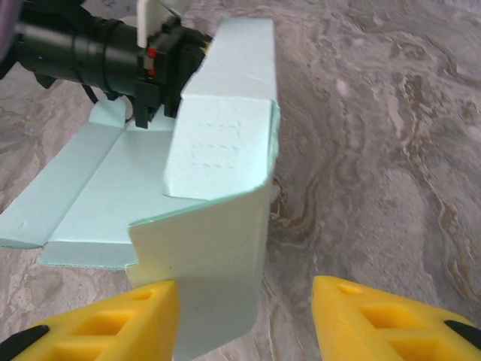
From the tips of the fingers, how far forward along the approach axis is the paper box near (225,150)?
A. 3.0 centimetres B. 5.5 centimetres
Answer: A
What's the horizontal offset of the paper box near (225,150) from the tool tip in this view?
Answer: Left: 0.7 centimetres.
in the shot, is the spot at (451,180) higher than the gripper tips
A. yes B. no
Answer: A
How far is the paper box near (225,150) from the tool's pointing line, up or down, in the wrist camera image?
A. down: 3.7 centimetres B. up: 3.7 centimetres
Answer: B
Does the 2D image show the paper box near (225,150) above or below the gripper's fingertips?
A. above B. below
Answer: A
